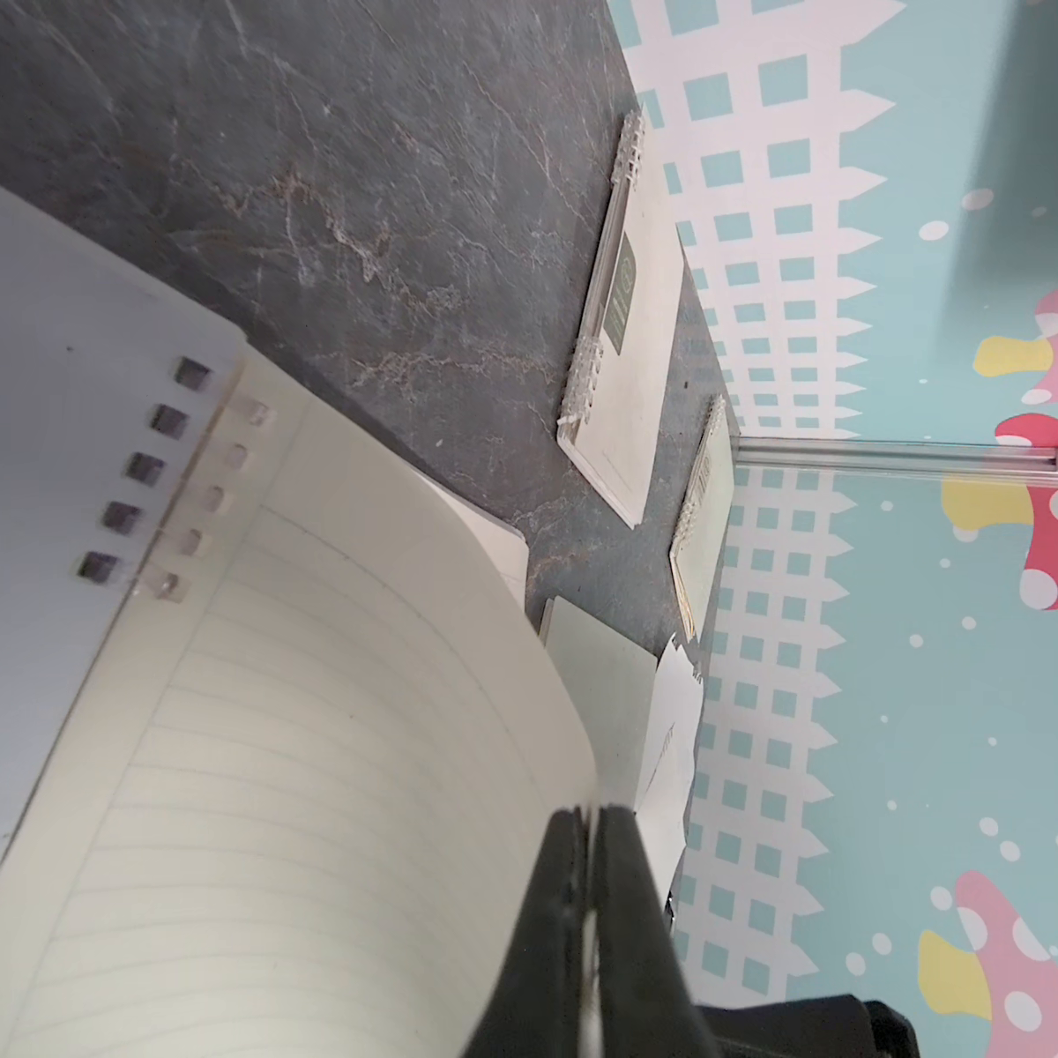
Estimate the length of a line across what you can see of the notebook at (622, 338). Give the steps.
Real size ≈ 21.5 cm
Edges: (597, 490), (654, 147)
Apparent size = sqrt((654 - 597)^2 + (490 - 147)^2) = 348 px
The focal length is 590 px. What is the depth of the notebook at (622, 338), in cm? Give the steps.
Depth = focal length * real size / apparent size = 590 * 21.5 / 348 = 36.5 cm
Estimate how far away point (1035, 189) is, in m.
0.431
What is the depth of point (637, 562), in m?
0.460
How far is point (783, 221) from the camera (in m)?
0.504
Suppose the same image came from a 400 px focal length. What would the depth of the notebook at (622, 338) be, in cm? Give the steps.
Depth = focal length * real size / apparent size = 400 * 21.5 / 348 = 24.7 cm
